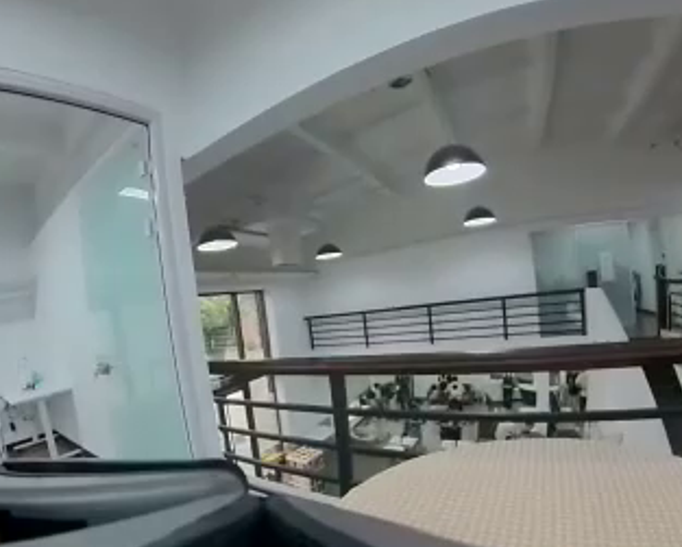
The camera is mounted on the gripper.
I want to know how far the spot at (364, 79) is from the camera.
It's about 156.7cm away.
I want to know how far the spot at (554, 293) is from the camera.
It's about 731.0cm away.
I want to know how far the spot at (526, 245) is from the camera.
It's about 754.6cm away.
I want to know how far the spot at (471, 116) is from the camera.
It's about 560.0cm away.
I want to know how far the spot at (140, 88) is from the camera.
It's about 168.1cm away.
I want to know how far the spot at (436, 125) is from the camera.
It's about 531.3cm away.
